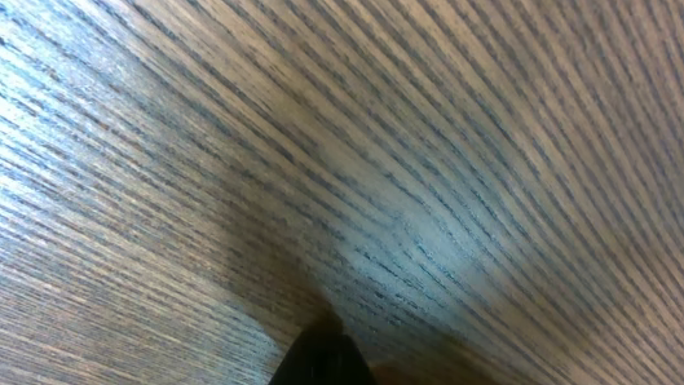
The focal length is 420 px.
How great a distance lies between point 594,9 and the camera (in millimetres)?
72

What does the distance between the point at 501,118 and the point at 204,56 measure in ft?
0.171

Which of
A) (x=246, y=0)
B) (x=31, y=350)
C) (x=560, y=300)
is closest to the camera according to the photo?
(x=246, y=0)

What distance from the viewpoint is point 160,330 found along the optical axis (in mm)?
85

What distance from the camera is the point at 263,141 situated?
71 millimetres

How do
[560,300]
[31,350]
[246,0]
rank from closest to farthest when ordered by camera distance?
1. [246,0]
2. [31,350]
3. [560,300]

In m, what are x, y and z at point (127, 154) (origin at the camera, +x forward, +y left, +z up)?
(0.067, 0.035, 0.006)

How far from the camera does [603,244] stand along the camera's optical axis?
0.098 metres

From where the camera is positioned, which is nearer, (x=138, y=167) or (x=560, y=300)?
(x=138, y=167)

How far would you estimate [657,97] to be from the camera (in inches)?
3.27

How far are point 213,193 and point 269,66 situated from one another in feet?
0.078

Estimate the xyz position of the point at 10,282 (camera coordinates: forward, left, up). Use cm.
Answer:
(7.3, 6.0, -1.6)

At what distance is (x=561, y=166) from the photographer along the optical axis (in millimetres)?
85

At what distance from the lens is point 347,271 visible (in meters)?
0.087

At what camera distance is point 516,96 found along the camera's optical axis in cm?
7.6

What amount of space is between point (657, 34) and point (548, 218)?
3.9 cm

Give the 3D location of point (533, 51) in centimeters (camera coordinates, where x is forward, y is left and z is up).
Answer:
(7.3, -3.3, 2.4)

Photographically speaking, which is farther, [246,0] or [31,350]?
[31,350]

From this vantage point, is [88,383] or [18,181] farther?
[88,383]

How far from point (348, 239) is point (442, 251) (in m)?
0.021

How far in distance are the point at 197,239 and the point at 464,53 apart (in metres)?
0.057

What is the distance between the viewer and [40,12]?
0.184 feet

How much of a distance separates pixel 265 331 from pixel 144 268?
0.029 metres
